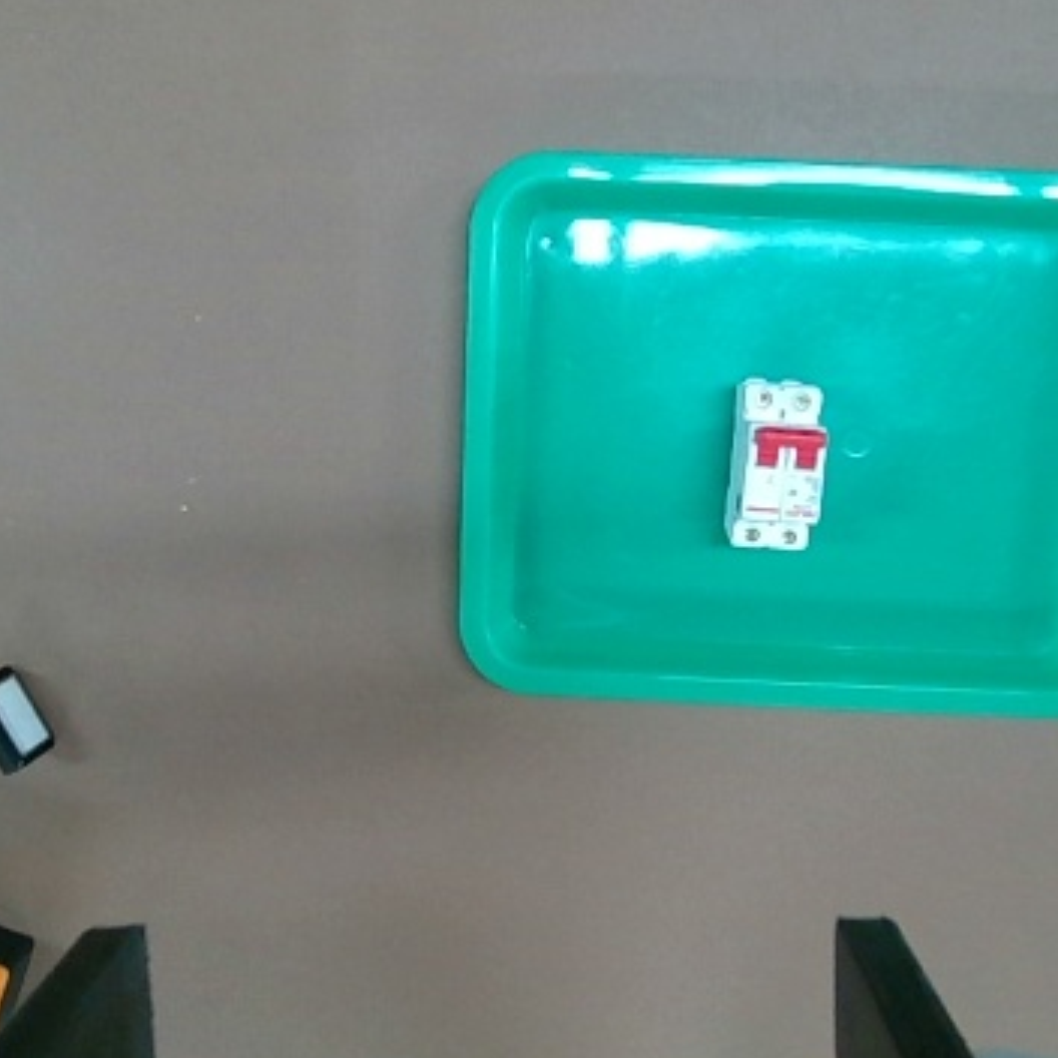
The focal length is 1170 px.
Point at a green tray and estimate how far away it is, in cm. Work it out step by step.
Position in the image: (972, 317)
Endpoints: (804, 703), (826, 165)
Apparent size = √((826 - 804)² + (703 - 165)²) = 538 px
Physical size ≈ 26.0 cm
Distance = focal length × physical size / apparent size = 1170 × 26.0 / 538 = 56.5 cm
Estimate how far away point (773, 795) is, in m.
0.617
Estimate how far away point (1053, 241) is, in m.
0.566
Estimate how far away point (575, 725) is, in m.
0.614
